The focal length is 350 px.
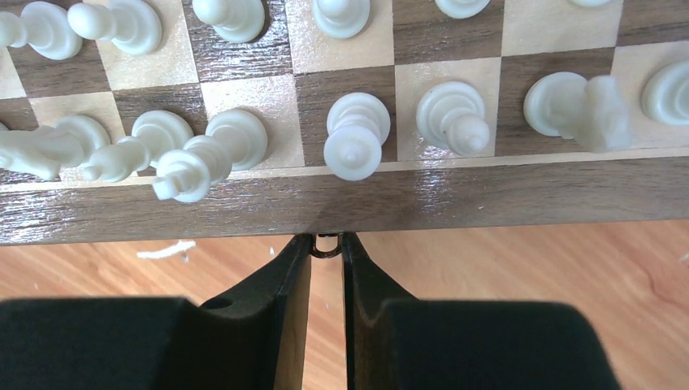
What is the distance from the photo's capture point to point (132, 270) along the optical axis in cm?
18.1

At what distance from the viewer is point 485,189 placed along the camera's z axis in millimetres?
115

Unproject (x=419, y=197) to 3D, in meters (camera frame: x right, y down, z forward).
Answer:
(0.027, 0.002, 0.119)

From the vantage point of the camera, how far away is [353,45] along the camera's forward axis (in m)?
0.10

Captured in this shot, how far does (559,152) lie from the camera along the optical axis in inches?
4.26

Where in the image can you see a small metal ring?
(327, 249)

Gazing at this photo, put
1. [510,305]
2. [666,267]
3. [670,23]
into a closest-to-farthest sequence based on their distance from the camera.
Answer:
[510,305]
[670,23]
[666,267]

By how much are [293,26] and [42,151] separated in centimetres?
8.5

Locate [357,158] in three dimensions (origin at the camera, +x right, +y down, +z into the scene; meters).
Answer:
(0.004, -0.008, 0.085)

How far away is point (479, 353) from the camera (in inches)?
1.20

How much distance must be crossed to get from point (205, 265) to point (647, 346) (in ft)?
0.74

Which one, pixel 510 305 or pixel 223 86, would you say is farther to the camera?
pixel 223 86

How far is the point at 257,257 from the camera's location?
0.17 m

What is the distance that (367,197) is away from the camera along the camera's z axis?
121 mm

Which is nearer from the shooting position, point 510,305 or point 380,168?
point 510,305

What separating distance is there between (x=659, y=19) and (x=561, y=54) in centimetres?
2.4

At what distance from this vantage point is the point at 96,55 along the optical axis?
0.11 meters

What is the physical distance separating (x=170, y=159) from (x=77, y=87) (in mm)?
65
